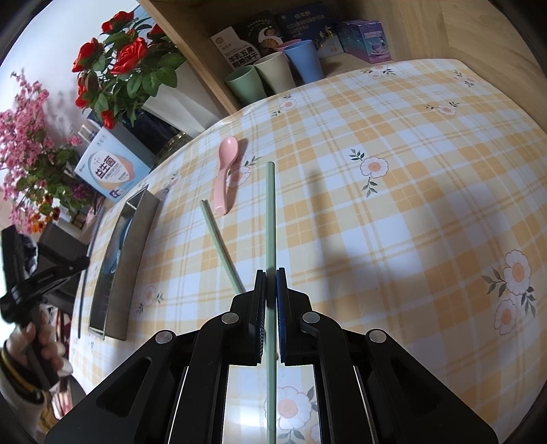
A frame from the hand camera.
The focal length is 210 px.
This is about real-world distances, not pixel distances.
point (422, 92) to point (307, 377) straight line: 15.2 in.
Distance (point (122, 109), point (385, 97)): 20.3 in.
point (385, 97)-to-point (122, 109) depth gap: 3.6 in.
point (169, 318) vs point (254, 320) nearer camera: Point (254, 320).
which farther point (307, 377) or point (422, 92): Point (422, 92).
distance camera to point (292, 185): 9.0 in.
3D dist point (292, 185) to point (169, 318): 8.2 in.
